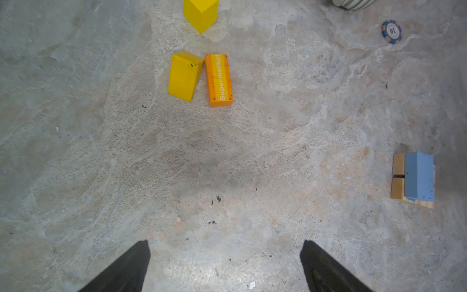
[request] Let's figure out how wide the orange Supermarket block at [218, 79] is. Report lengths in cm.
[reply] 3 centimeters.
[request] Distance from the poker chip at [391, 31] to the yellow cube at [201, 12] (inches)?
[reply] 13 inches.
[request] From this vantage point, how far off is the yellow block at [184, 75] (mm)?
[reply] 187 millimeters.
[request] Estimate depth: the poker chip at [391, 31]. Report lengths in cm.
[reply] 28 centimeters.
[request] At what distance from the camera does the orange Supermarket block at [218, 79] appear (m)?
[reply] 0.20 meters.
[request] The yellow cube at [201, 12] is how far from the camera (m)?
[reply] 0.19 meters.
